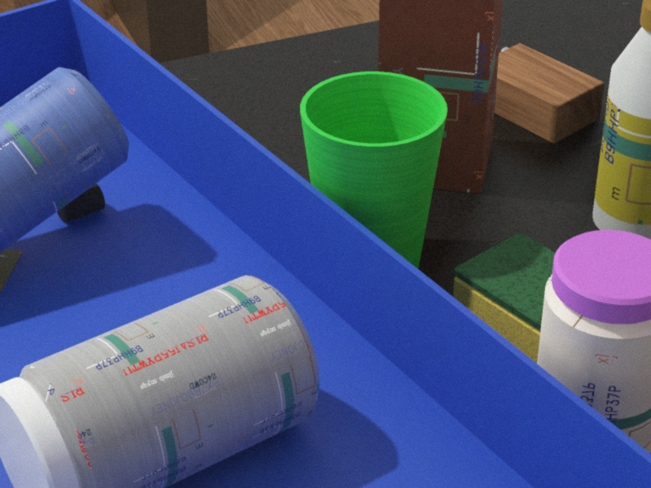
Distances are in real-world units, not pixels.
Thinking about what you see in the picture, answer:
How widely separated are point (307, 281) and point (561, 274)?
0.691 ft

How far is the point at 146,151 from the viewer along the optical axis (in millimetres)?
970

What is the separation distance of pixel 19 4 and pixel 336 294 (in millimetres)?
1879

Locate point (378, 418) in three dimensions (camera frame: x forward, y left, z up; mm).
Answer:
(754, -28, -93)

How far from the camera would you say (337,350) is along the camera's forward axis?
2.622 feet

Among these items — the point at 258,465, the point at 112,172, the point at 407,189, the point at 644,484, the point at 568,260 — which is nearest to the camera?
the point at 644,484

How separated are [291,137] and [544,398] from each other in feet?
1.21

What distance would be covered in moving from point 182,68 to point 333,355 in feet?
1.16

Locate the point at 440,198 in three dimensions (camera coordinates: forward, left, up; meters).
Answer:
(0.927, -0.075, 0.029)

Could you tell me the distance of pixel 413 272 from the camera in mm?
738

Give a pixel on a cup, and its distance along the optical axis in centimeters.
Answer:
(377, 171), 78.2 centimeters

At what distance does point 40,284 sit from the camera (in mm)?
850

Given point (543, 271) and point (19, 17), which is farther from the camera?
point (19, 17)

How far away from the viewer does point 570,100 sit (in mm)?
970

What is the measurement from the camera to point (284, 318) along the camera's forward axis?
701 millimetres

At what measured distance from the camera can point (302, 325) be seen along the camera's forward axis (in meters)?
0.71

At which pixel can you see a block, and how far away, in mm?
(545, 93), 976 mm

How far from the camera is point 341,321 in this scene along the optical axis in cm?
82.0

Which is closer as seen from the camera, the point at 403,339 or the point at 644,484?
the point at 644,484
